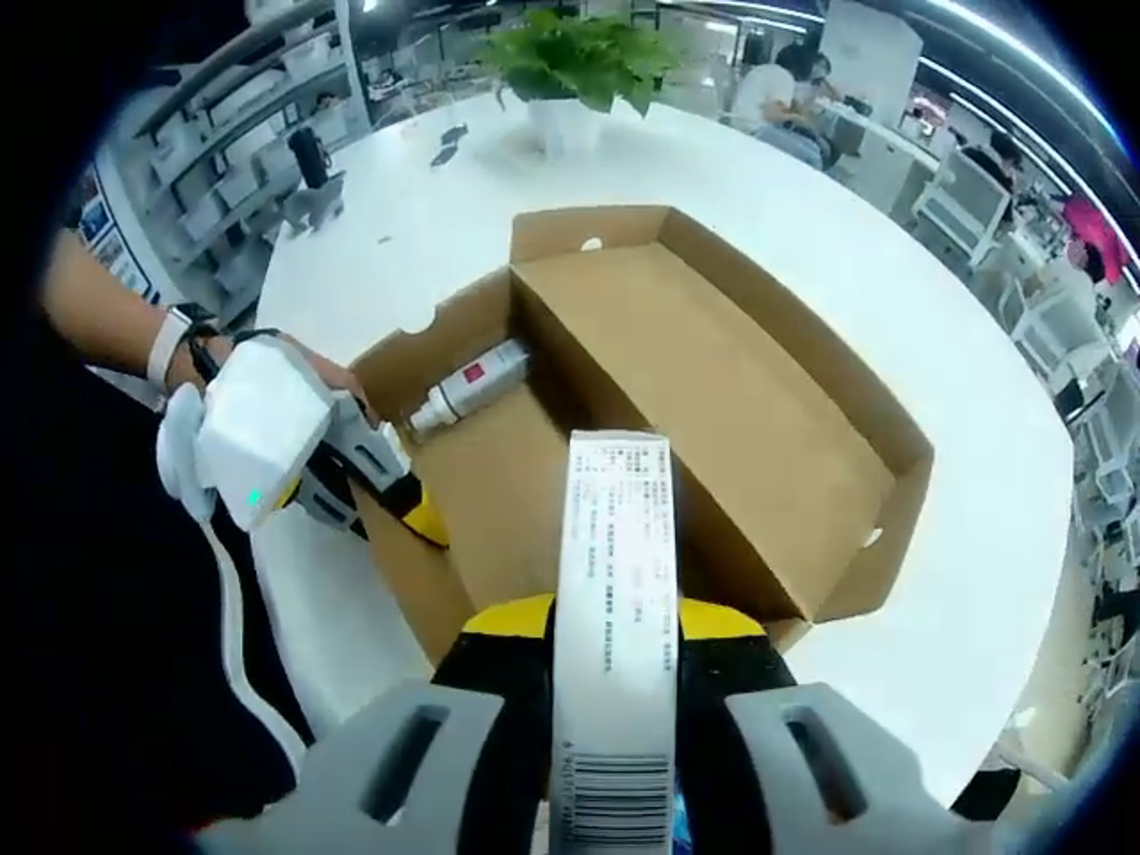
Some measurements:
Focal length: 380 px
**Question:** Can I get the width of the white bottle? Answer in a sentence.
**Answer:** The white bottle has a width of 1.4in.

**Question:** If I drew a straight line from the white soft packet @ (615,535) to the white bottle @ (467,389), how long would it be? Answer in a sentence.
**Answer:** The white soft packet and the white bottle are 8.9in apart.

**Question:** In three-dimensional space, how far apart are the brown cardboard shoe box @ (713,383) and the round white table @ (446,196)? Answer in a sentence.
**Answer:** The vector from the brown cardboard shoe box to the round white table has a length of 22.9in.

**Question:** Nearer to camera: the brown cardboard shoe box, or the white bottle? Answer in a sentence.
**Answer:** Of the brown cardboard shoe box and the white bottle, the camera is closer to the brown cardboard shoe box.

**Question:** Depth-wise, the white soft packet or the round white table: which comes first? Answer in a sentence.
**Answer:** Between the white soft packet and the round white table, the lens is nearest to the white soft packet.

